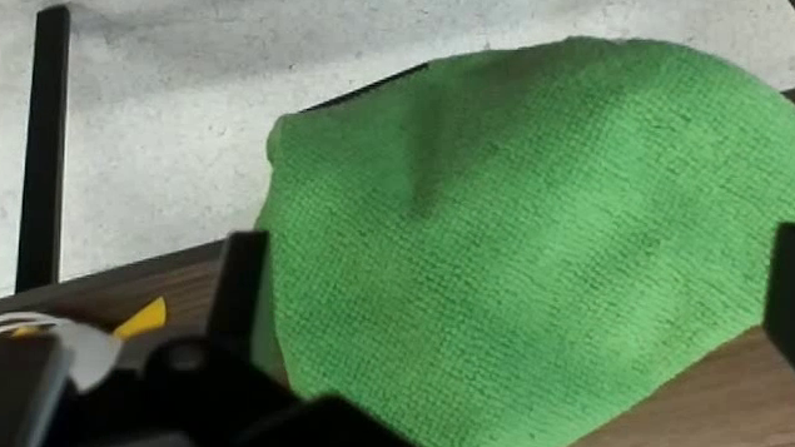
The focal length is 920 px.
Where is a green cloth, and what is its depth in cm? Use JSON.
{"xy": [527, 205], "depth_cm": 23.5}
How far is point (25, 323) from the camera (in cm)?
26.7
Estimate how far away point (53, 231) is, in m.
0.819
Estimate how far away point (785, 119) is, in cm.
23.6
